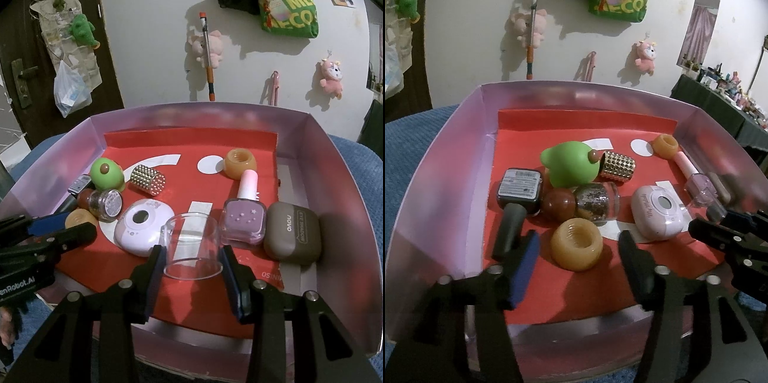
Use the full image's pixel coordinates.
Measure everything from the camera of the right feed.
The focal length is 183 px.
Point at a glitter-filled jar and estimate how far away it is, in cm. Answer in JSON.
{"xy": [597, 202], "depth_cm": 12.8}
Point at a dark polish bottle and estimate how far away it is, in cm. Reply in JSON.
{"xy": [520, 189], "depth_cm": 13.1}
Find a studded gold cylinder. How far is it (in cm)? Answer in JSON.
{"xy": [616, 168], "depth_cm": 16.4}
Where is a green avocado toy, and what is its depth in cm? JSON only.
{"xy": [569, 168], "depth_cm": 13.1}
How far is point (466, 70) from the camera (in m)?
0.775
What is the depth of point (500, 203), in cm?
12.8
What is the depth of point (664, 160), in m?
0.216
